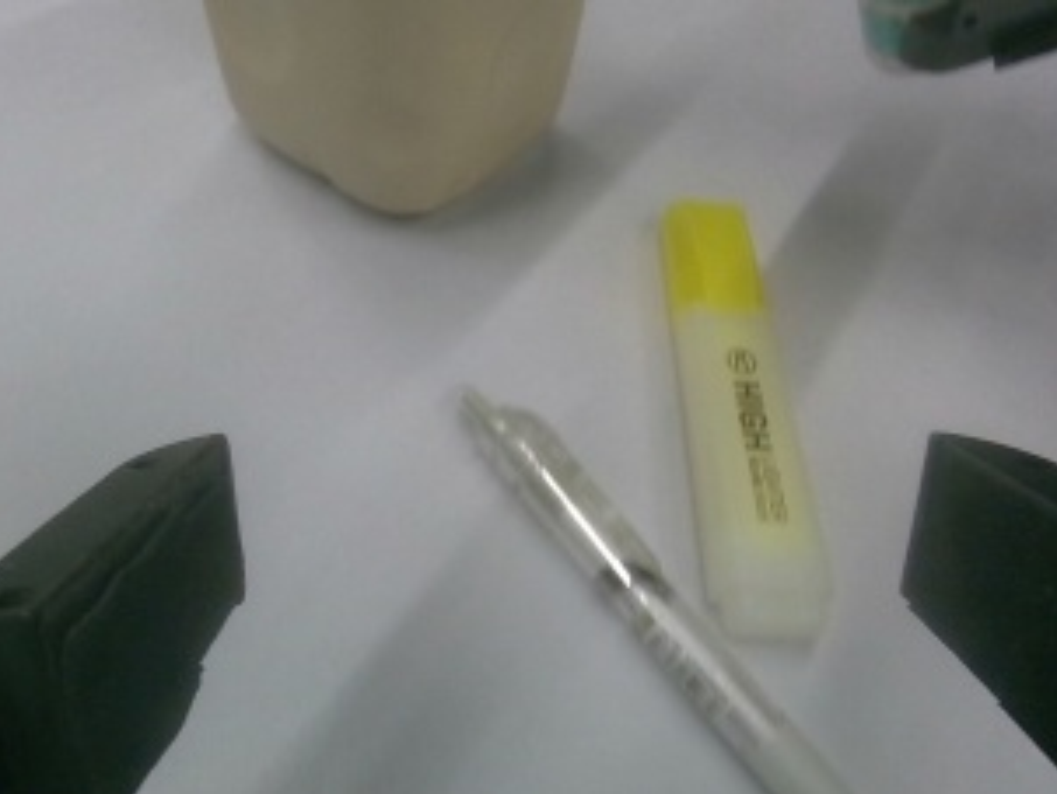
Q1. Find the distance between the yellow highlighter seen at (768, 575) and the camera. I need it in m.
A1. 0.154 m or so.

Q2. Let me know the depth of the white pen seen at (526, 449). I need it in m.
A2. Around 0.170 m.

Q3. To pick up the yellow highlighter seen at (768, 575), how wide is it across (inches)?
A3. I'd say 0.9 in.

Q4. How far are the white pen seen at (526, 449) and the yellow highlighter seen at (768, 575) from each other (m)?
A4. I'd say 0.057 m.

